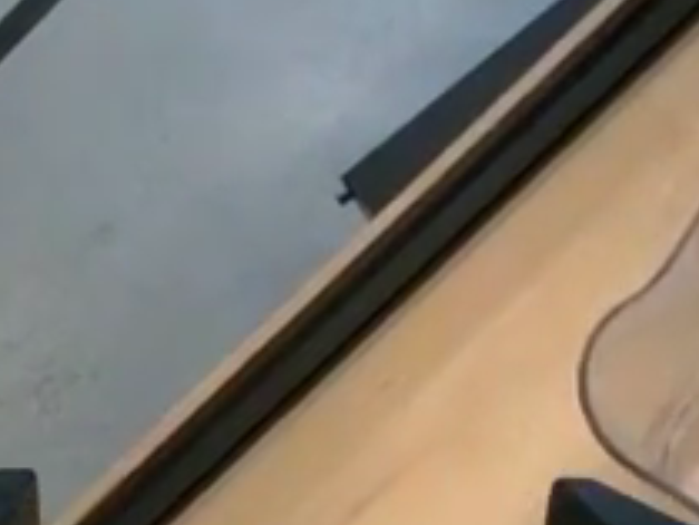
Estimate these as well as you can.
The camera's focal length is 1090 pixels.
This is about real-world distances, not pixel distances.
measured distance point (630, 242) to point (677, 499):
9.9cm
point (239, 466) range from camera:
43.6cm
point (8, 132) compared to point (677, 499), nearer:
point (677, 499)
